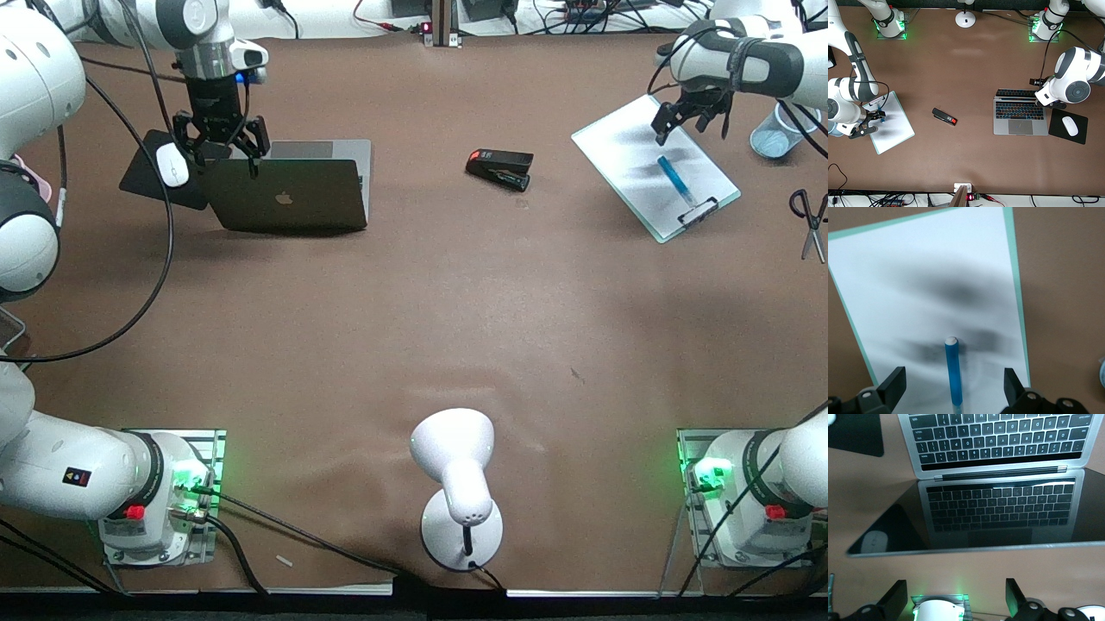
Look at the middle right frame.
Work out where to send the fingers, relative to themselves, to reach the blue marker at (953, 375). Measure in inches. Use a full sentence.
From the current fingertip position, the blue marker at (953, 375) is reached by moving 0 inches left, 1 inch down and 2 inches forward.
